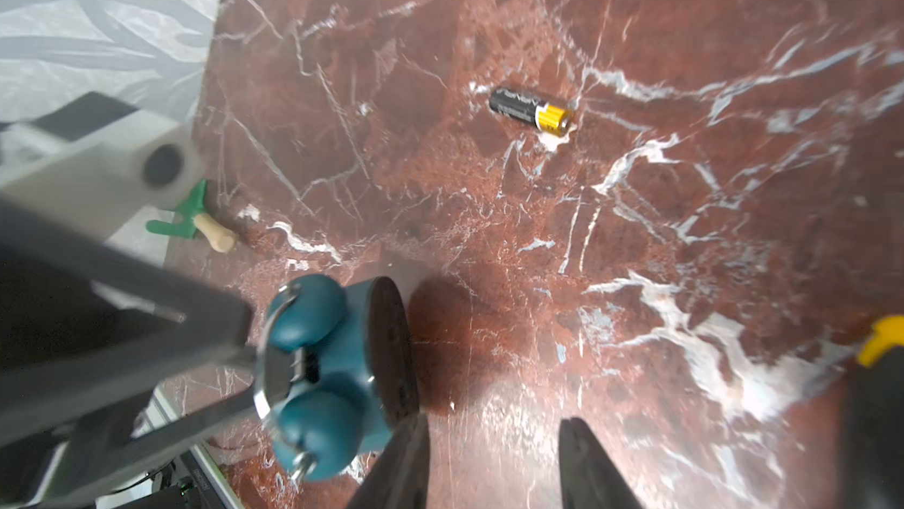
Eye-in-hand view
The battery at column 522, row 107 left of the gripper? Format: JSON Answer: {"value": false}
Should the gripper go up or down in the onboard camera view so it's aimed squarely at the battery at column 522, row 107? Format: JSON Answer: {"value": "up"}
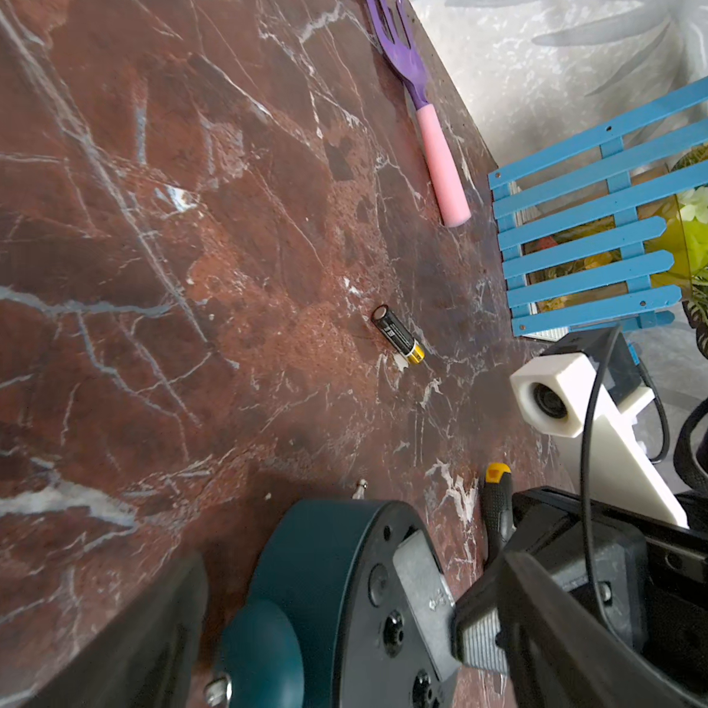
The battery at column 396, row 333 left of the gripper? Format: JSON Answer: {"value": false}
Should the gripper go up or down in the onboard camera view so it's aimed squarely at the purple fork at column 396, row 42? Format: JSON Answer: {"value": "up"}
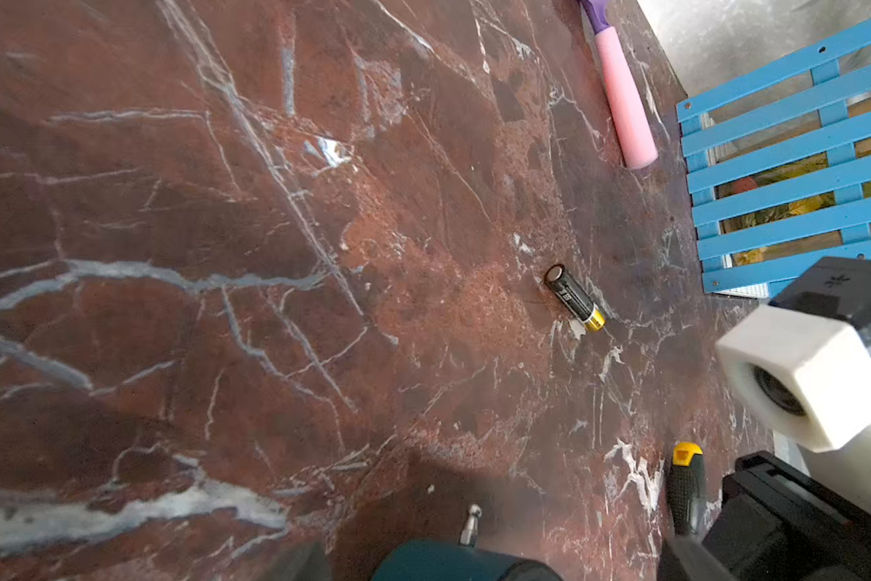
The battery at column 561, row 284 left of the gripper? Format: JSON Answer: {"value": false}
